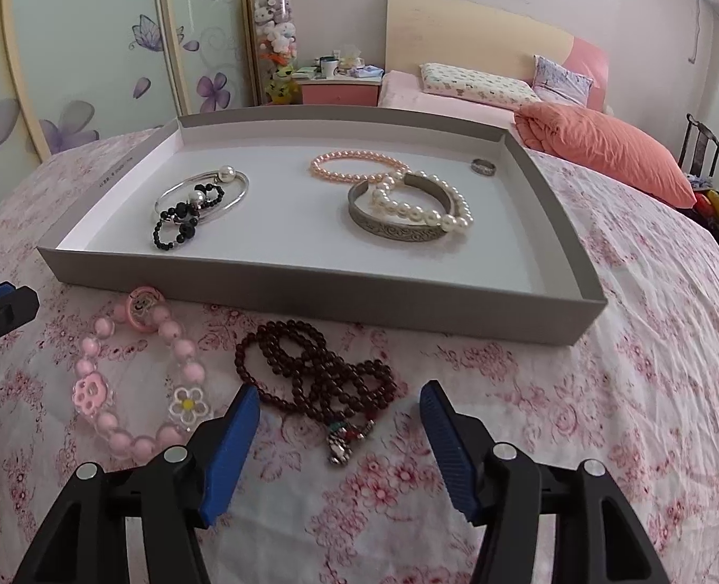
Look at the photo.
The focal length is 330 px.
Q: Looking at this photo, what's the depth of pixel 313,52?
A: 1.670 meters
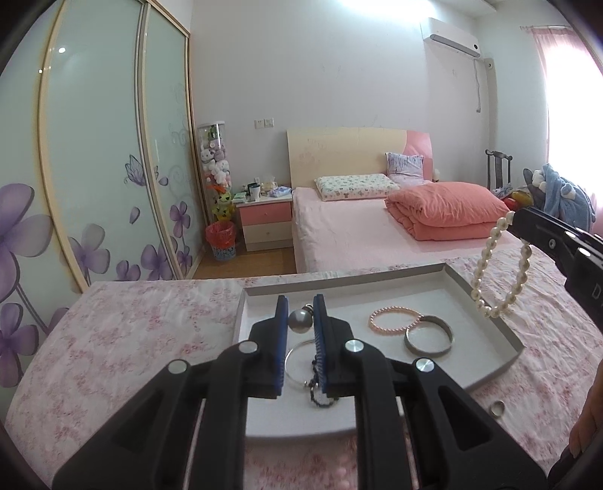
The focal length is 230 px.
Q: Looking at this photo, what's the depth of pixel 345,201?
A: 1.709 meters
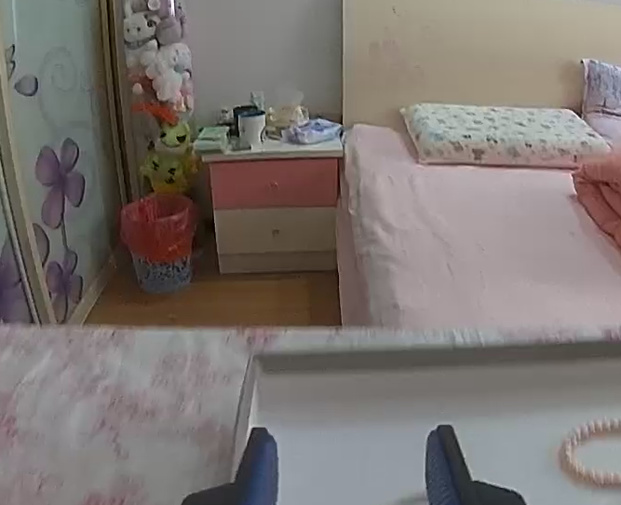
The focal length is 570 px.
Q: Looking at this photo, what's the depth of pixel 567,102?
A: 2.038 meters
